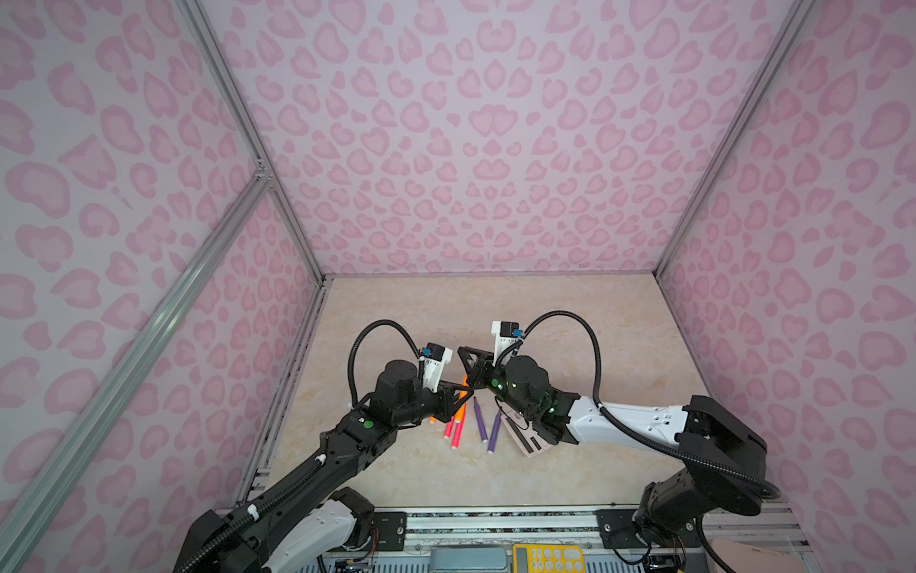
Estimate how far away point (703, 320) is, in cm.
105.9
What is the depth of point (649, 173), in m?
0.987
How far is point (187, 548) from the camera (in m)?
0.410
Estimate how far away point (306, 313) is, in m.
1.194
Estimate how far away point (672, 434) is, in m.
0.469
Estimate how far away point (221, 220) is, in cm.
79.7
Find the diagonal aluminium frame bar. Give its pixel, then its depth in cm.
(258, 183), 89.4 cm
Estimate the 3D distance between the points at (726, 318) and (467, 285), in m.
0.752
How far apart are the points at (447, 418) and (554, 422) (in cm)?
20.2
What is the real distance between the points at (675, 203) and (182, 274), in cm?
124.5
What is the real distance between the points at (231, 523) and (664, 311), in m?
1.179
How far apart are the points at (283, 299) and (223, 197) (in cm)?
34.3
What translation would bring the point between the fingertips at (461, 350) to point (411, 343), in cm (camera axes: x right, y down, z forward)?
-9.4, -2.6, -9.4
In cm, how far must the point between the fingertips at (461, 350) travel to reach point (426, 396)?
13.8
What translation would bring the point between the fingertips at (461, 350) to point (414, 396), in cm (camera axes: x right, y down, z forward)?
-8.4, 7.2, -11.1
